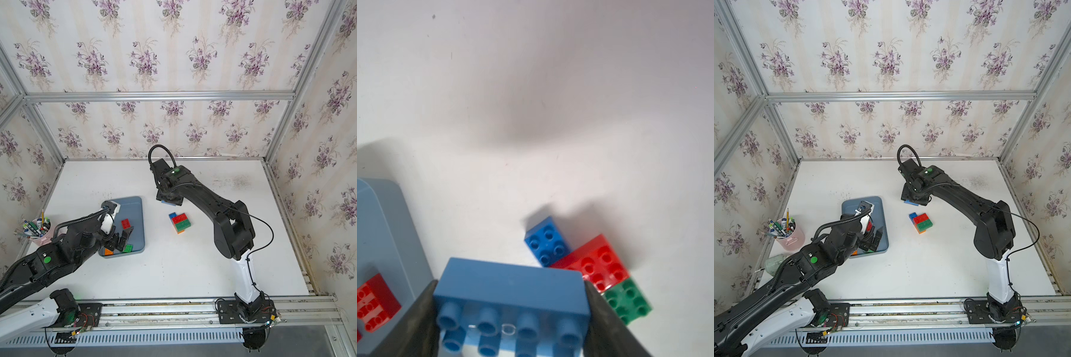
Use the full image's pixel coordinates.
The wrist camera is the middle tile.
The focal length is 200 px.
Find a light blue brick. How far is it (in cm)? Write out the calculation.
Position in the image: (512, 287)
Edges: (435, 303), (589, 320)
Size in the image = √((589 − 435)² + (320 − 303)²) = 155 px
True size ≈ 6.0 cm
Distance = focal length × true size / size in the image = 200 × 6.0 / 155 = 7.7 cm
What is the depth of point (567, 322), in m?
0.075
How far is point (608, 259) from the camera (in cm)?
16.3
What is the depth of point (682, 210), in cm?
18.5
